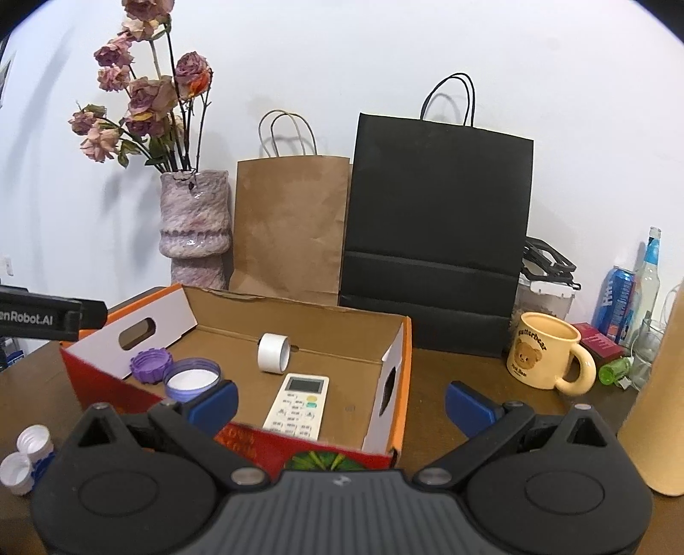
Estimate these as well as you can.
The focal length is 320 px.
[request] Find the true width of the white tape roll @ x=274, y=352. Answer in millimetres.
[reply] 40 millimetres
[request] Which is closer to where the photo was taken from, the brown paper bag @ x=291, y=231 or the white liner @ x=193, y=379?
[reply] The white liner
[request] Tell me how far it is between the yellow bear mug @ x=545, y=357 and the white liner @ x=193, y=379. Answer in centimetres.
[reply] 42.6 centimetres
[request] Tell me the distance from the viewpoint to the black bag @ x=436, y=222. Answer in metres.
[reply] 0.408 metres
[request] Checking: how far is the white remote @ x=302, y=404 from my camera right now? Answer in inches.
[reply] 11.3 inches
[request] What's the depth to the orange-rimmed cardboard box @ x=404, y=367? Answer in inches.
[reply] 10.3 inches
